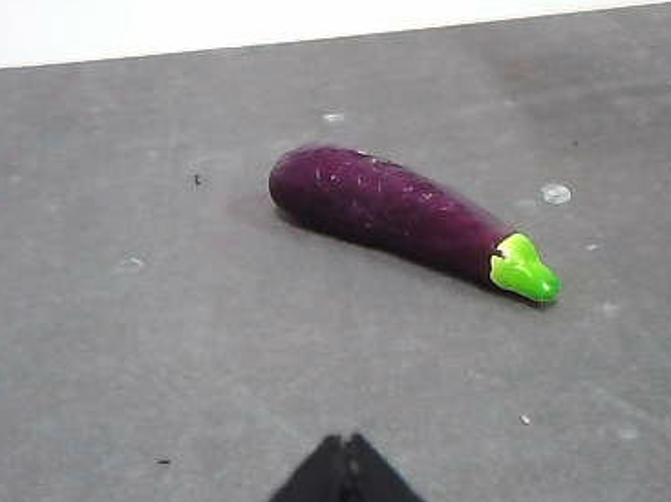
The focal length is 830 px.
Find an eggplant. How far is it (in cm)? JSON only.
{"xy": [406, 214], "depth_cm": 38.8}
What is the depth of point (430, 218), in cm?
38.2
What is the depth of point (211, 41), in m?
0.72
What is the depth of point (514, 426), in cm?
30.4
